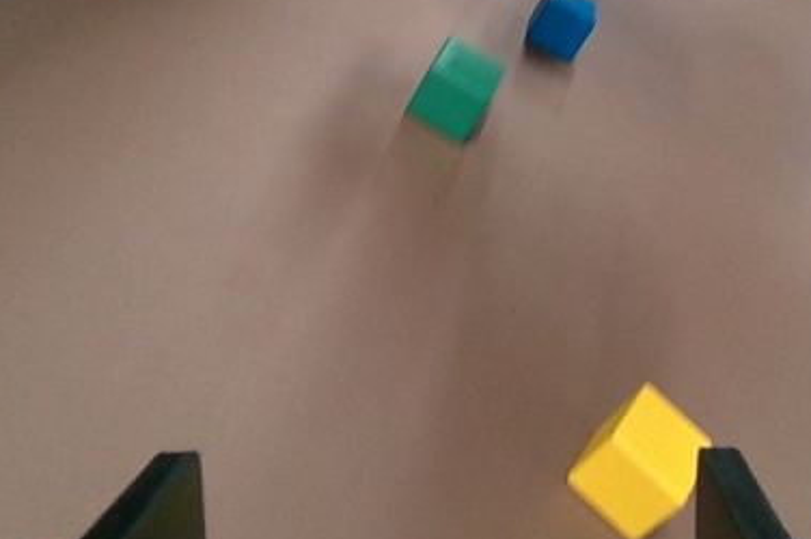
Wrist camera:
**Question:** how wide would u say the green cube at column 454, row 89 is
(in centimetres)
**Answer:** 5.0 cm

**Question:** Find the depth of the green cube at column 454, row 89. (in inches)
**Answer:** 23.3 in

